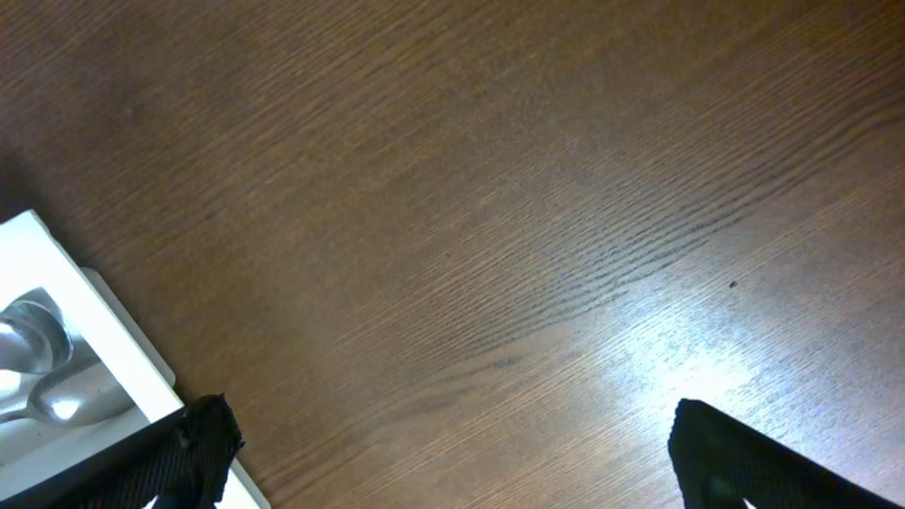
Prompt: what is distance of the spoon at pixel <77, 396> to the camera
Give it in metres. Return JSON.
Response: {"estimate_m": 0.249}

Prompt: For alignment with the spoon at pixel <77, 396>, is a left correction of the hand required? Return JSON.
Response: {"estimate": true}

